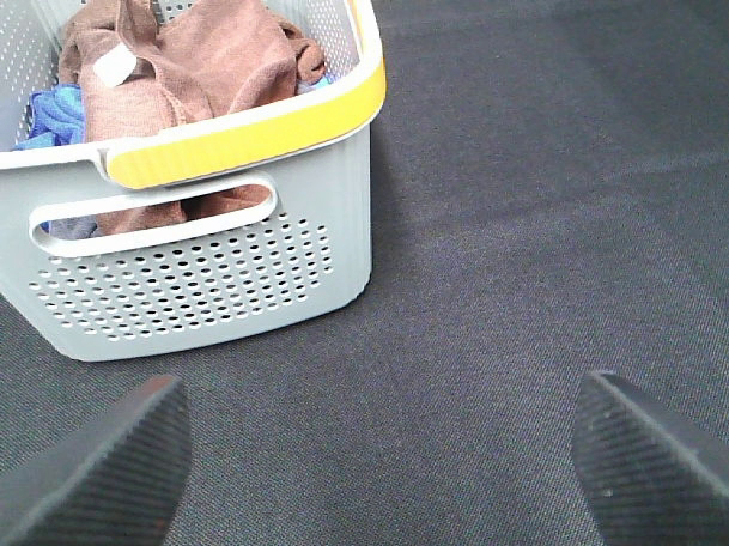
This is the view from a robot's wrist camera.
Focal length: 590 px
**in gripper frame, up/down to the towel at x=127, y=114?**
Estimate: 0.7 inches up.

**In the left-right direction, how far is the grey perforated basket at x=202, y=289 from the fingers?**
Estimate: 4.2 inches to the left.

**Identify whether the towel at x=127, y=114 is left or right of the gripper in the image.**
Confirmed: left.

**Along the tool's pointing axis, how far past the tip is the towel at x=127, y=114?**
It's 14.1 inches.

